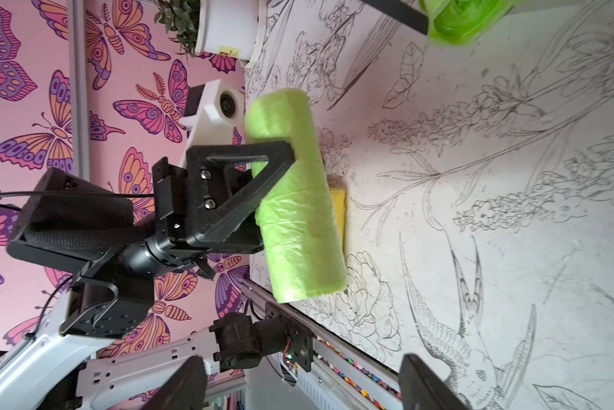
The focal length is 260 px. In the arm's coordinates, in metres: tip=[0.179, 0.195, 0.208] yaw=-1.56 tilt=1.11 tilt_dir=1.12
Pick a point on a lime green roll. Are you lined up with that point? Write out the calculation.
Lime green roll: pixel (296, 219)
Where the gripper would land, going straight down: (546, 289)
Gap right in the image ≈ -0.068 m
Gap up in the image ≈ 0.048 m
Image right, in the arm's axes = (cos(yaw), sin(yaw)) = (cos(-1.56), sin(-1.56)) = (0.011, -1.000)
Image up, in the arm's axes = (-sin(yaw), cos(yaw)) = (1.000, 0.011)
Move = gap right × image right + gap up × image up = -0.068 × (0.011, -1.000) + 0.048 × (1.000, 0.011) = (0.047, 0.069) m
Goal = tip + move = (0.179, 0.195) + (0.047, 0.069) = (0.226, 0.264) m
Length of the move = √(0.047² + 0.069²) = 0.083 m
Lined up (within 0.02 m)? 0.083 ≥ 0.02, so no
